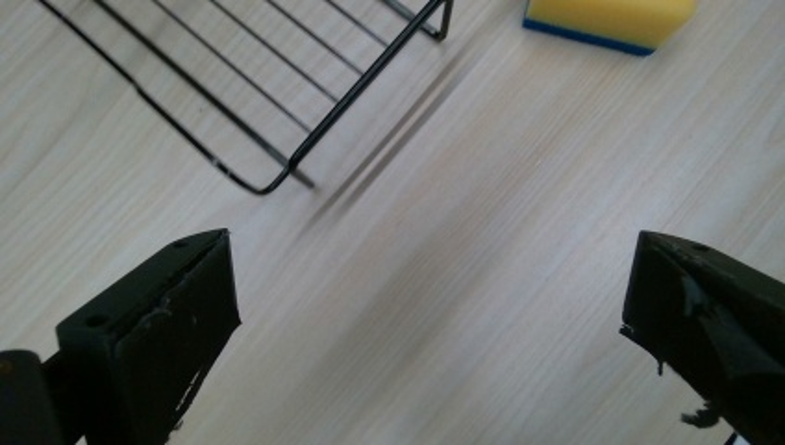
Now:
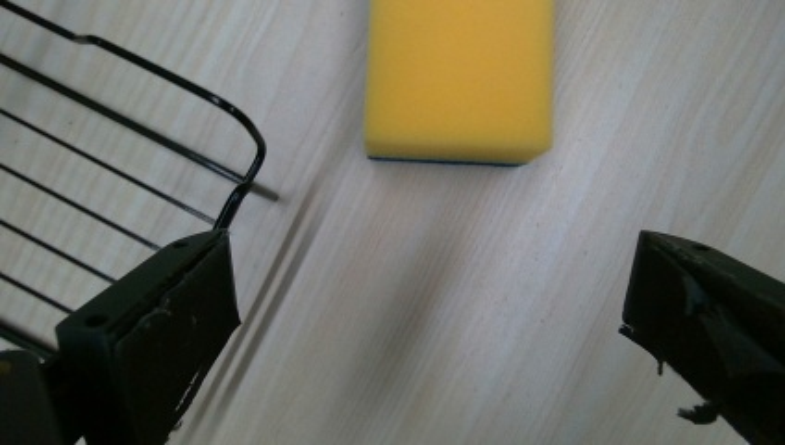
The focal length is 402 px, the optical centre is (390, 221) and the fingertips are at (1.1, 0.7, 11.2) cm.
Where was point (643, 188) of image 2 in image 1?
[746, 103]
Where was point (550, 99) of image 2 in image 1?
out of view
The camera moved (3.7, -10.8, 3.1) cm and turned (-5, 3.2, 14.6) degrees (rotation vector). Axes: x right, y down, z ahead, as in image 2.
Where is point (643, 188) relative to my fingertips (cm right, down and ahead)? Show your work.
Match in image 1: (746, 103)
Lens distortion: small
With the camera's turn undone = (746, 103) rotated by (5, -3.2, -14.6) degrees = (676, -13)
Shift in y = -13 - 188 = -201 px
Pixels from centre = -13 - 221 = -234 px
Depth = (focal length × move down - pixels from centre × move ahead) / shift = (402 × (-10.8) - (-234) × 3.1) / (-201) = (-4341.6 - (-725.4)) / (-201) = -3616.2 / (-201) = 18.0 cm
Right of the camera = (x - centre x) × depth / focal length = (643 - 390) × 18.0 / 402 = 11.3 cm
Down from the camera = (y - centre y) × depth / focal length = (188 - 221) × 18.0 / 402 = -1.5 cm
Offset = (right, down, depth) - fingertips = (11.3, -1.5, 18.0) - (1.1, 0.7, 11.2) = (10.2, -2.2, 6.8) cm
Would the fingertips close on that exact spot? no
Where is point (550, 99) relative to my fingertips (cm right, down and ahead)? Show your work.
Match in image 1: out of view, so can't triangulate
Estimated depth ≈ 14.7 cm
Right of the camera = (x - centre x) × depth / focal length = (550 - 390) × 14.7 / 402 = 5.9 cm
Down from the camera = (y - centre y) × depth / focal length = (99 - 221) × 14.7 / 402 = -4.5 cm
Offset = (right, down, depth) - fingertips = (5.9, -4.5, 14.7) - (1.1, 0.7, 11.2) = (4.8, -5.2, 3.5) cm
Would the fingertips close on that exact spot? no
